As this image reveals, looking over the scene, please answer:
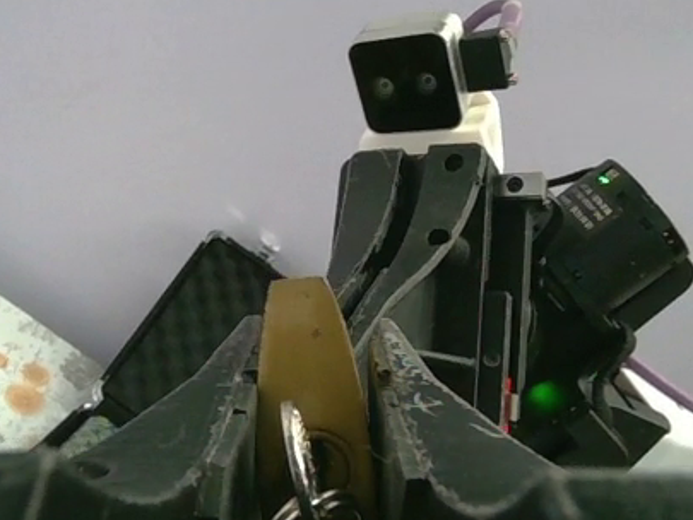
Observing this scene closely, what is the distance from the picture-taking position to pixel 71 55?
759 mm

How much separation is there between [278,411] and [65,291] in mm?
803

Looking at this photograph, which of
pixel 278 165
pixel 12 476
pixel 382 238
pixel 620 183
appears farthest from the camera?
pixel 278 165

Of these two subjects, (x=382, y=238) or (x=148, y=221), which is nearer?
(x=382, y=238)

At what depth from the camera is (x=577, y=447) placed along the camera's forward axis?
13.53 inches

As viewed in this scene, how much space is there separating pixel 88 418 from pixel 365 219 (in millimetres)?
528

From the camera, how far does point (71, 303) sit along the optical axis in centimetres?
84.9

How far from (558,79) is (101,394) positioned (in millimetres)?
534

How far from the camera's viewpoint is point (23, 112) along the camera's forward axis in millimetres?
787

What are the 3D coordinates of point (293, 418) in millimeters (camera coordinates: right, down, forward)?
(-8, 22, 105)

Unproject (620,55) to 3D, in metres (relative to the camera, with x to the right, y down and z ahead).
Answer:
(0.251, -0.189, 0.677)

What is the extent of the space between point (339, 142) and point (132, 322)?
321mm

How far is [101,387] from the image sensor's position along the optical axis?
2.369ft

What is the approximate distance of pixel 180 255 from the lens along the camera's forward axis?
809 millimetres

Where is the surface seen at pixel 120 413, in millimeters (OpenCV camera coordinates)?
(-222, 150, 719)

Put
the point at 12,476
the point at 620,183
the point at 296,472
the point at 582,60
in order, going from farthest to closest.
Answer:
the point at 582,60, the point at 620,183, the point at 296,472, the point at 12,476

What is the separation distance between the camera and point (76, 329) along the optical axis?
2.755 ft

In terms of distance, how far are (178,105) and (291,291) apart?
672 mm

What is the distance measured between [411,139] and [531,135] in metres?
0.447

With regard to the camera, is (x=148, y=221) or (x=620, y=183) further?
(x=148, y=221)

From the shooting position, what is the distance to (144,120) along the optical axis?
0.769 meters

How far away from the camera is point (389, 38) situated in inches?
11.03

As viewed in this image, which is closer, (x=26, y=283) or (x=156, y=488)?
(x=156, y=488)
